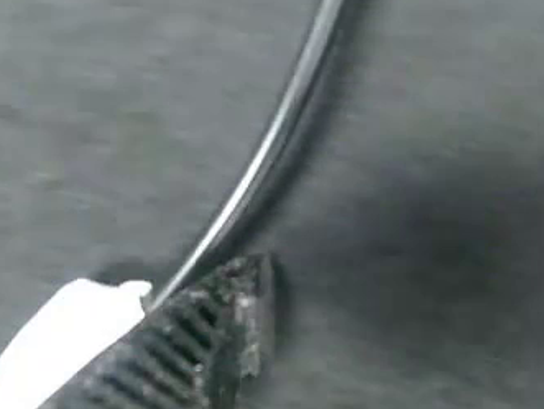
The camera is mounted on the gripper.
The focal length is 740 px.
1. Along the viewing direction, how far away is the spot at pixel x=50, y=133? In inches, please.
4.8 in.
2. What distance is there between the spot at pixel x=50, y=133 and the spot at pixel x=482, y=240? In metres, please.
0.073 m.
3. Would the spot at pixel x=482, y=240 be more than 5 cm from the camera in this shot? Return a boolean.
True
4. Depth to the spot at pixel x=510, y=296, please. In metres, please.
0.129 m.
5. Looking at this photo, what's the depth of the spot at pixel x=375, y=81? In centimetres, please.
11.2 cm.
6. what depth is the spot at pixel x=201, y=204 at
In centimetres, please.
12.5 cm.
